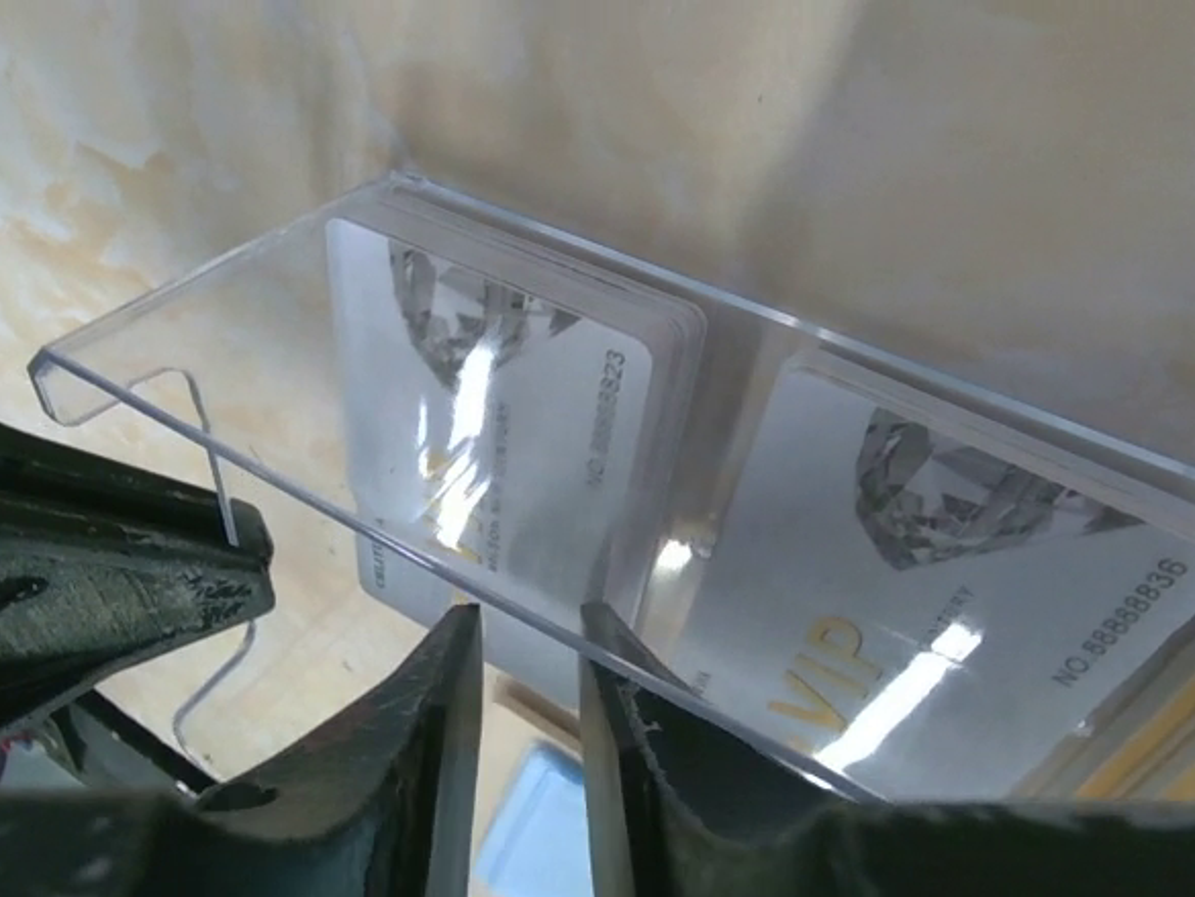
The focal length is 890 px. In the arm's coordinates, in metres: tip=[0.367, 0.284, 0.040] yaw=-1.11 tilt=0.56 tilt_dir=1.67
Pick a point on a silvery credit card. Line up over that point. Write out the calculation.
Silvery credit card: at (940, 601)
Spot straight below the gripper: (546, 599)
Gap right in the image ≈ 0.058 m
Gap up in the image ≈ 0.023 m
Image right, in the arm's axes = (cos(yaw), sin(yaw)) = (cos(-1.11), sin(-1.11)) = (0.445, -0.896)
Image up, in the arm's axes = (-sin(yaw), cos(yaw)) = (0.896, 0.445)
Move = gap right × image right + gap up × image up = 0.058 × (0.445, -0.896) + 0.023 × (0.896, 0.445) = (0.046, -0.042) m
New position = tip + move = (0.367, 0.284) + (0.046, -0.042) = (0.413, 0.242) m
Length of the move = √(0.046² + (-0.042)²) = 0.062 m
Already lined up (within 0.02 m)? 0.062 ≥ 0.02, so no
